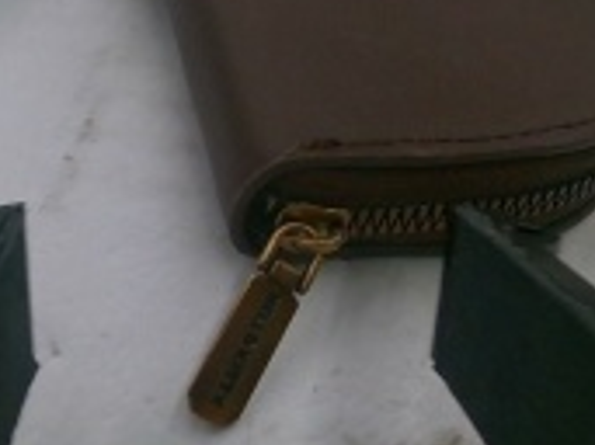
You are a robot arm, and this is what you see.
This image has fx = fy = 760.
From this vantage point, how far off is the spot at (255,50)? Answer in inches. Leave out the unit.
5.2

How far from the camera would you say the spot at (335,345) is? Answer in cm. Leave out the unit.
13.0

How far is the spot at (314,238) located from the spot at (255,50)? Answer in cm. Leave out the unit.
3.5

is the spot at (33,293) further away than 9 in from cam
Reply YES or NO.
NO

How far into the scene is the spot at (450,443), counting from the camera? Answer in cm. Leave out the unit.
12.2

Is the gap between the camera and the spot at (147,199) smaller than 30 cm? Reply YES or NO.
YES

